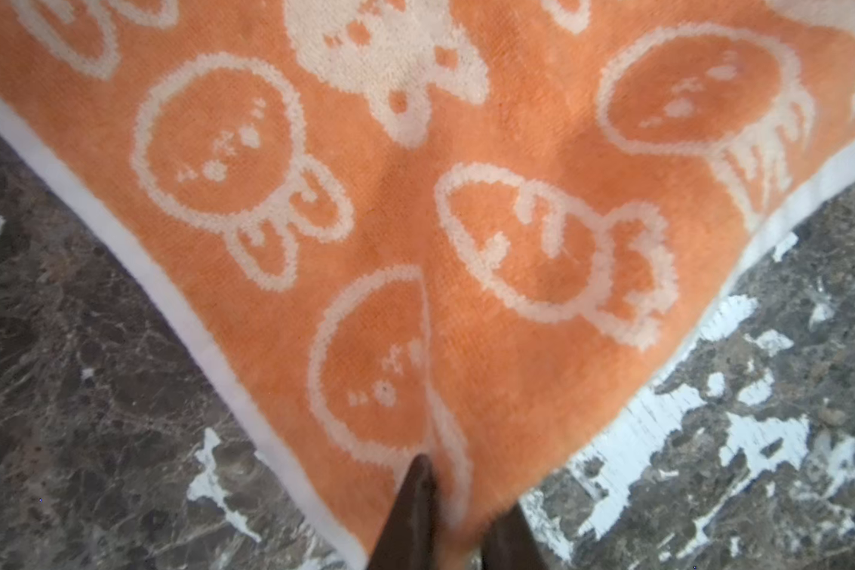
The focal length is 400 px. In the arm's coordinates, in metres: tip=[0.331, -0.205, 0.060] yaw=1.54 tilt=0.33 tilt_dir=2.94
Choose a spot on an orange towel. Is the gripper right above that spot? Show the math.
Orange towel: pixel (435, 136)
Spot straight below the gripper: (450, 480)
Offset right in the image: about -0.001 m
Offset up in the image: about 0.078 m
Image right, in the arm's axes = (cos(yaw), sin(yaw)) = (cos(1.54), sin(1.54)) = (0.031, 1.000)
Image up, in the arm's axes = (-sin(yaw), cos(yaw)) = (-1.000, 0.031)
Move = offset right * image right + offset up * image up = -0.001 * (0.031, 1.000) + 0.078 * (-1.000, 0.031) = (-0.078, 0.001) m
New position = tip + move = (0.331, -0.205) + (-0.078, 0.001) = (0.253, -0.204) m
Length of the move = sqrt((-0.078)^2 + 0.001^2) = 0.078 m
Lined up (within 0.02 m)? 0.078 >= 0.02, so no
